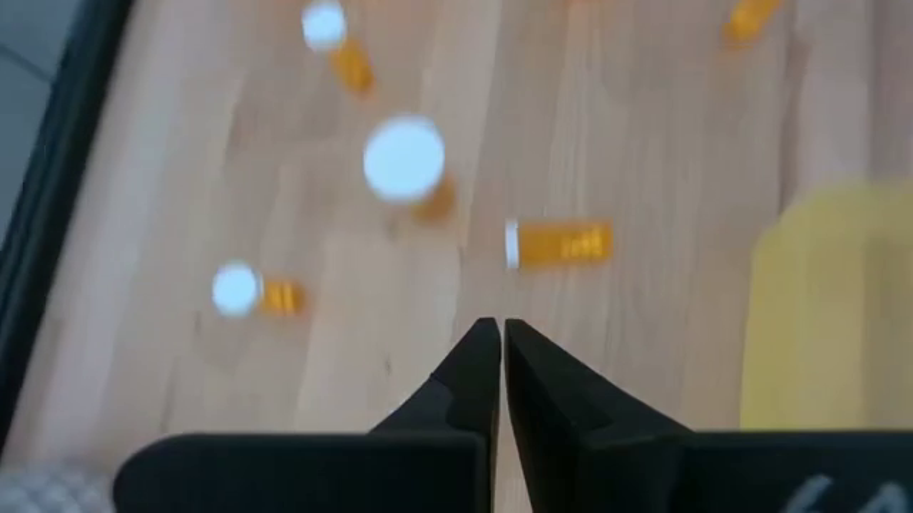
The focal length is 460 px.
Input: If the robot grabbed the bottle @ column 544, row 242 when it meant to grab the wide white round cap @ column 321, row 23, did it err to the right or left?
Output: right
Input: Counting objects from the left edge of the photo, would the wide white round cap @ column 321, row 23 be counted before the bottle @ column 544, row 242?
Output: yes
